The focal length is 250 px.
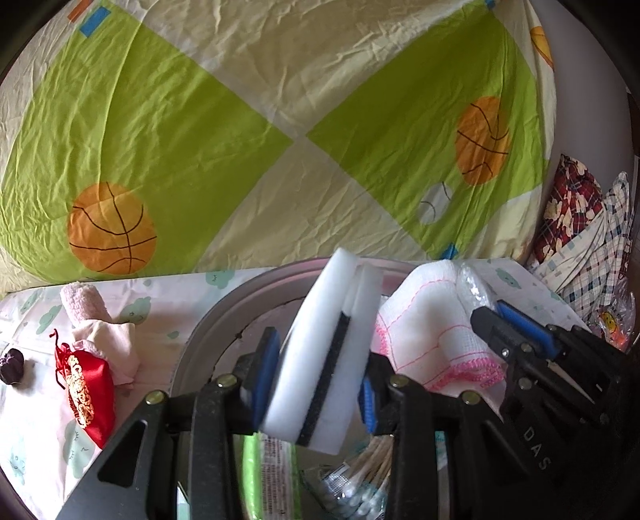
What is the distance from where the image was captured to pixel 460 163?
295mm

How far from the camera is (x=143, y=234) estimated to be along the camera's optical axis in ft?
0.824

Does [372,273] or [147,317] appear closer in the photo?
[372,273]

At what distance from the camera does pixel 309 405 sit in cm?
7.9

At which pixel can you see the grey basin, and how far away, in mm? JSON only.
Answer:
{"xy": [200, 332], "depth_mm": 152}

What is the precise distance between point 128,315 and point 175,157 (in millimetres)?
197

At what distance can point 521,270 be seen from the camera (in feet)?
1.237

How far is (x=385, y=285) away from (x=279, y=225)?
0.154 metres

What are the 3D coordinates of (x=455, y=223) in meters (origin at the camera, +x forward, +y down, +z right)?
(0.357, -0.084, 0.241)

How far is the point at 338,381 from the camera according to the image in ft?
0.277

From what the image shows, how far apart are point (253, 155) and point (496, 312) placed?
26.1 centimetres

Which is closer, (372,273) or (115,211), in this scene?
(372,273)

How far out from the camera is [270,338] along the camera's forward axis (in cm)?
10.1

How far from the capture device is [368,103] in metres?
0.228

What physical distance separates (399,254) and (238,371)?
338 mm

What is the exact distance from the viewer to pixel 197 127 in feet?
0.637

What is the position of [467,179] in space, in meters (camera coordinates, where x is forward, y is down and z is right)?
(0.311, -0.150, 0.245)
